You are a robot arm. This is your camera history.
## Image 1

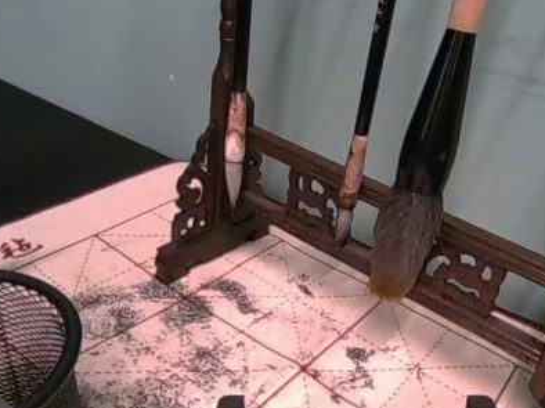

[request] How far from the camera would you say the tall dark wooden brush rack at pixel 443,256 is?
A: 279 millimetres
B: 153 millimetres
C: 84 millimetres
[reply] A
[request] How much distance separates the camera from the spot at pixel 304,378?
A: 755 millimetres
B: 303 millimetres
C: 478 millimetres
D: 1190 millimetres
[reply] B
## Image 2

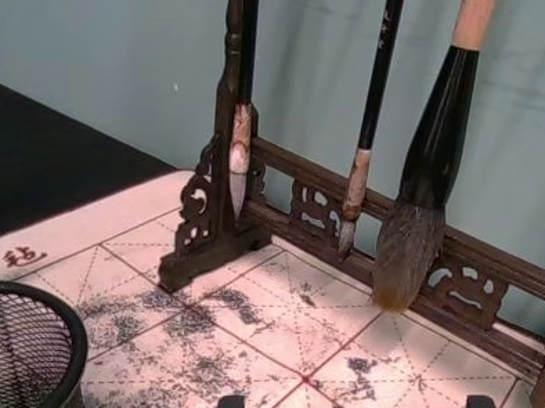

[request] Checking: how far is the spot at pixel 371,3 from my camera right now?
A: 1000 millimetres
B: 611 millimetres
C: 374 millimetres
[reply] C
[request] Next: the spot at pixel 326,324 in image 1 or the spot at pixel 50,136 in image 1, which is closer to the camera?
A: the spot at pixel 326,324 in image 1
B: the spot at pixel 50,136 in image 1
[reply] A
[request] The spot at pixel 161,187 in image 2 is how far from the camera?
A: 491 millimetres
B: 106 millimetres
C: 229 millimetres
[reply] A
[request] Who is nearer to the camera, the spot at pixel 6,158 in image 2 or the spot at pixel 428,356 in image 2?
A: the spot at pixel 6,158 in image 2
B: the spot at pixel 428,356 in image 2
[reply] B
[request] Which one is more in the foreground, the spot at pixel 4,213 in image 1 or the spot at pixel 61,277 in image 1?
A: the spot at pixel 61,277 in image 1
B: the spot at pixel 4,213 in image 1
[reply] A
